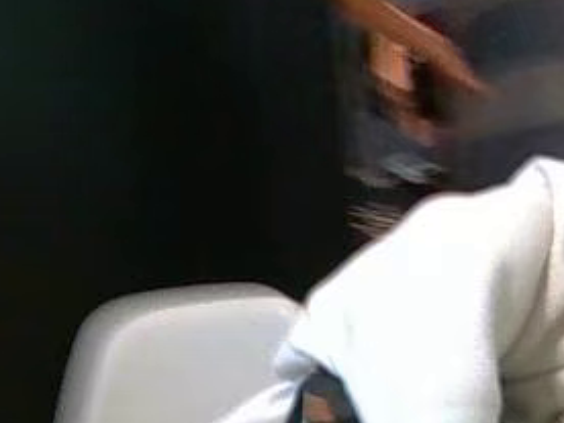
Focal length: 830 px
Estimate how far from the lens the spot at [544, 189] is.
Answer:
~11.1 cm
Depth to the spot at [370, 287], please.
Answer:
~10.5 cm
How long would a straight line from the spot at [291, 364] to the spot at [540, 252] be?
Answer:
~3.5 cm
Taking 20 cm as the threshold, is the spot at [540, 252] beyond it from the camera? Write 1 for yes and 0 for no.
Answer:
0
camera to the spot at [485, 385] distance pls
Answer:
~8.0 cm
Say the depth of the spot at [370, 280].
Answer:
~10.6 cm
